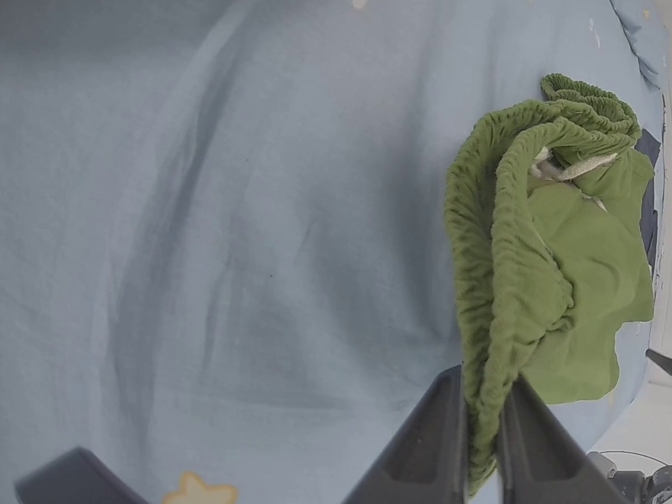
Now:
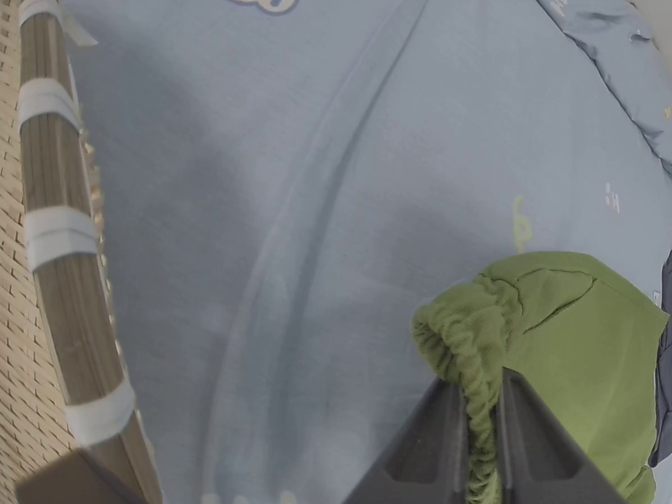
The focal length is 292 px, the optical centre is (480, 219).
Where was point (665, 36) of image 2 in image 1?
out of view
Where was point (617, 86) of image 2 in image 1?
out of view
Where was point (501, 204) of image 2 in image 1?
out of view
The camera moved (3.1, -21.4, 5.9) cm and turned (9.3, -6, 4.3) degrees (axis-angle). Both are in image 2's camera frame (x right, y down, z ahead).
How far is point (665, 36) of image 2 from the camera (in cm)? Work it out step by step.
In image 1: out of view, so can't triangulate
Estimated depth ~ 121.2 cm
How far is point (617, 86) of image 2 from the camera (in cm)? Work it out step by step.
In image 1: out of view, so can't triangulate
Estimated depth ~ 45.3 cm
